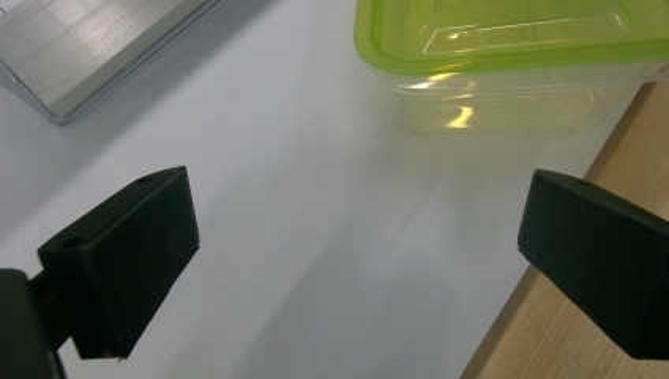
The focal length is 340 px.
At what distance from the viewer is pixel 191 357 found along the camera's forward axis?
0.128m

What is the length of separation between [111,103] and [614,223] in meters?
0.252

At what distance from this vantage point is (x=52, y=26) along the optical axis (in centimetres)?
24.6

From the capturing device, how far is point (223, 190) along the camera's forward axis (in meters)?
0.164

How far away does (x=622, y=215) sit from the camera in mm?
64

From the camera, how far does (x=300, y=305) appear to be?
0.130 m

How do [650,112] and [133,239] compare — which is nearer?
[133,239]

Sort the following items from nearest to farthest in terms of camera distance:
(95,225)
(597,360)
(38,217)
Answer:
(95,225)
(597,360)
(38,217)

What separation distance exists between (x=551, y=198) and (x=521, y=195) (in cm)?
5.9

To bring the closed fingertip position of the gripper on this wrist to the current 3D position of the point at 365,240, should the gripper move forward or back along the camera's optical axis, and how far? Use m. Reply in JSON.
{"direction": "forward", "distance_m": 0.026}

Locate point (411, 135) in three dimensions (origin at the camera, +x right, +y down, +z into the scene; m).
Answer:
(0.035, -0.025, 0.159)

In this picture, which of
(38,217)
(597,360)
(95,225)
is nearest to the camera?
(95,225)

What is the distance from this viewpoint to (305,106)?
181 mm

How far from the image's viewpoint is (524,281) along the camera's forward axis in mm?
124

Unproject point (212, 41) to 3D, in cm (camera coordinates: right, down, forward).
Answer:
(-8.1, -9.7, 22.5)

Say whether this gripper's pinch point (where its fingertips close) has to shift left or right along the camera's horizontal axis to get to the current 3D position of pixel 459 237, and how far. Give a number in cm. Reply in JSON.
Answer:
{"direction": "right", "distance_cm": 3.8}

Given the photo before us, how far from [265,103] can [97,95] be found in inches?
4.58

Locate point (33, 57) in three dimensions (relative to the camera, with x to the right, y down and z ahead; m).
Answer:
(-0.202, -0.089, 0.228)

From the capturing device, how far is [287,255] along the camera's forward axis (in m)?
0.141

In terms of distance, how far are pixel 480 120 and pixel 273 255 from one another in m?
0.110

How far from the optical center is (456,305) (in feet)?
0.393

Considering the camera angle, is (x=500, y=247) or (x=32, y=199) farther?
(x=32, y=199)

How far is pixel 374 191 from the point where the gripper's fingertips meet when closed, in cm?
3.7

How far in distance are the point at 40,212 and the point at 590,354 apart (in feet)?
0.845

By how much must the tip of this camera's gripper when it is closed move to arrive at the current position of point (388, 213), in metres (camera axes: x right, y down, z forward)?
(0.013, 0.008, 0.030)

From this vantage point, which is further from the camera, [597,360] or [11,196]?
[11,196]

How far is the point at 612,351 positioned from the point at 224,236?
153mm
